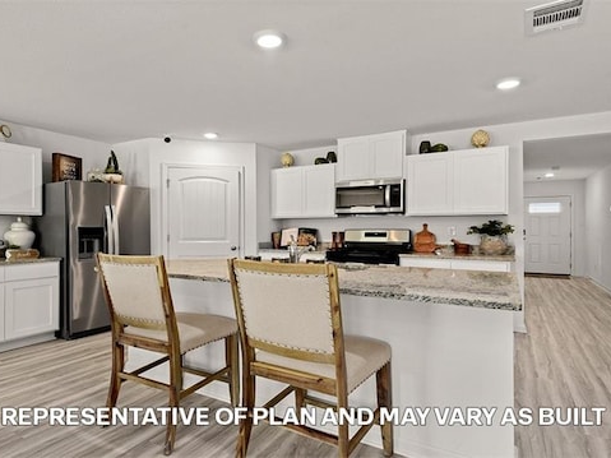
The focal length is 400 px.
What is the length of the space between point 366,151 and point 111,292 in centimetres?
341

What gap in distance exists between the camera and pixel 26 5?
5.97 feet

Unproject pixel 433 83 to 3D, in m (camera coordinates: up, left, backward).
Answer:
(1.09, -0.94, -3.09)

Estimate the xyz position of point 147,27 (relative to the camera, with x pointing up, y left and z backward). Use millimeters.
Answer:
(1090, 857, -2083)

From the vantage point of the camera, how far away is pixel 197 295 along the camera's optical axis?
8.36 feet

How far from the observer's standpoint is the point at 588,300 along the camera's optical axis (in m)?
6.28

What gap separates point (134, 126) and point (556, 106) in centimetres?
404

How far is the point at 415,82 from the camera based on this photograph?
3.06 m

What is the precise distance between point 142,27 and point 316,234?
12.3 feet

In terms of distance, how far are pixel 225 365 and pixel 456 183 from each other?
3079 mm

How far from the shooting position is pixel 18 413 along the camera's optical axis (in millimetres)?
2230

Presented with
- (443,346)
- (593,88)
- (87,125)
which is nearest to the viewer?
(443,346)

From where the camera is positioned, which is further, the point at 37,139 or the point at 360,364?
the point at 37,139

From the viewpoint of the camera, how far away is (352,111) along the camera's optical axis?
3.75 m

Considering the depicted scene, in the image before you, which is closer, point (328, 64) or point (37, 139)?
point (328, 64)

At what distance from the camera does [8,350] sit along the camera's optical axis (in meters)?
3.40

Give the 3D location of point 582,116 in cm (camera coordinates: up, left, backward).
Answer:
(107, -262, -407)

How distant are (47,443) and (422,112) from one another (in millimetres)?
3799

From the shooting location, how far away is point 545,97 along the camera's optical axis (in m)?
3.49

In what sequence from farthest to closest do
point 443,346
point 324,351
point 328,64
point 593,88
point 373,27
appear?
point 593,88, point 328,64, point 373,27, point 443,346, point 324,351

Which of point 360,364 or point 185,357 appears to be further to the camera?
point 185,357

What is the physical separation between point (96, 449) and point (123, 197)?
2.86 metres

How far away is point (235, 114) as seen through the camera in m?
3.74
